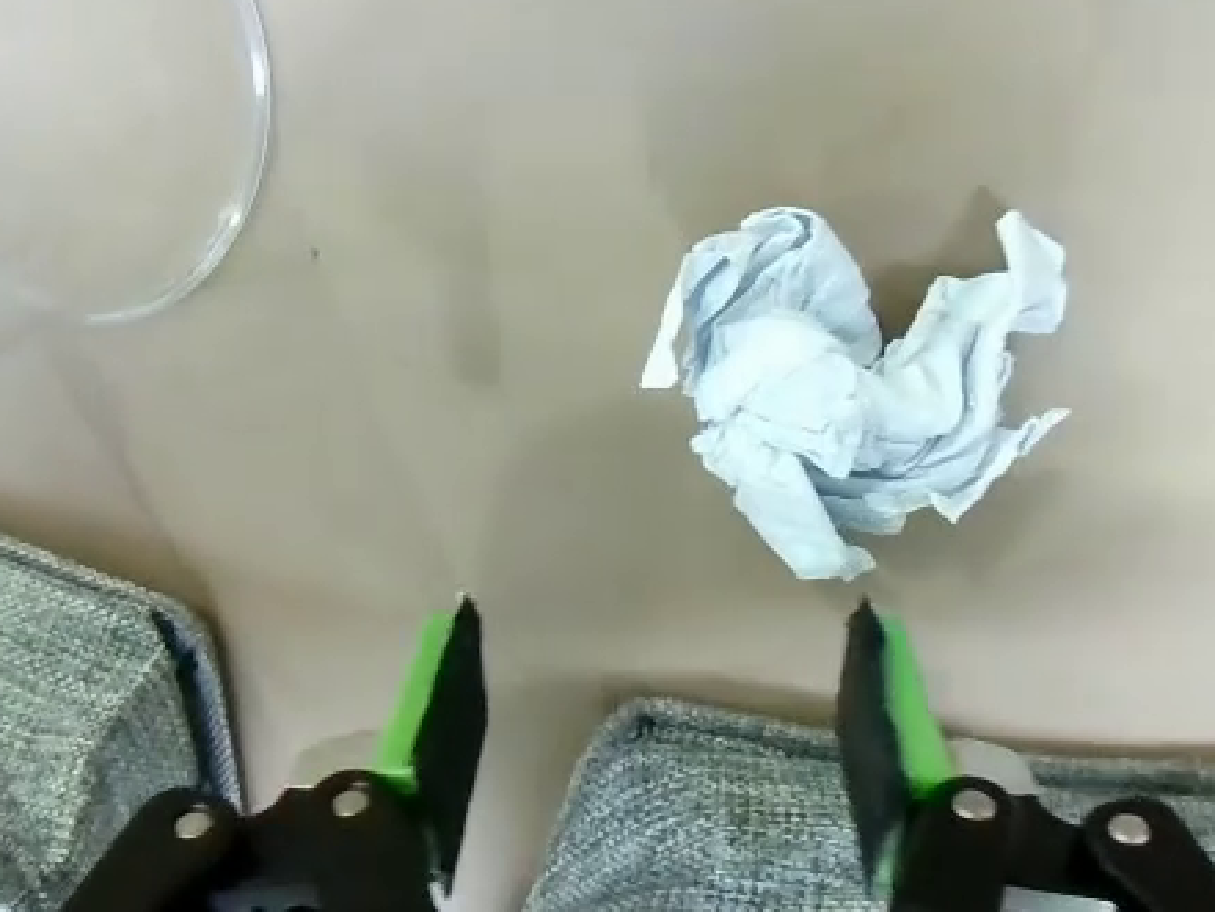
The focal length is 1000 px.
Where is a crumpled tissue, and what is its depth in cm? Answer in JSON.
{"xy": [852, 392], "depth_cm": 14.9}
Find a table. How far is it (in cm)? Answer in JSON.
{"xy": [546, 75], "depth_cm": 14.9}
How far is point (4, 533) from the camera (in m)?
0.18
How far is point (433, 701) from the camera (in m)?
0.13
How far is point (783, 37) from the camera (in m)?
0.14
